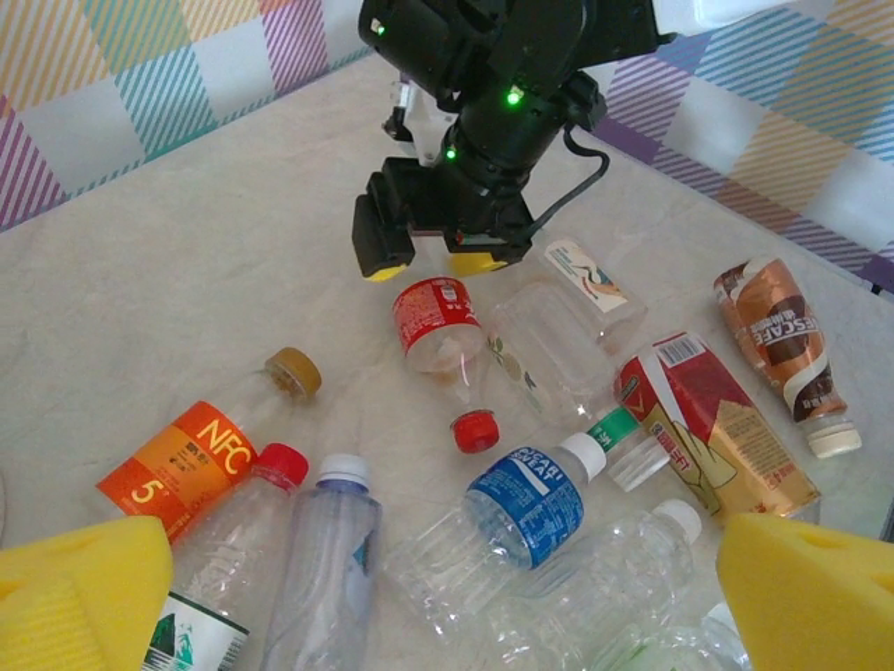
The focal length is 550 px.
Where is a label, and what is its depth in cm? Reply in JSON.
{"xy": [525, 482], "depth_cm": 32.7}
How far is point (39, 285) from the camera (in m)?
0.458
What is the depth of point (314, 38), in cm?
66.4
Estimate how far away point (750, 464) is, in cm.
34.7
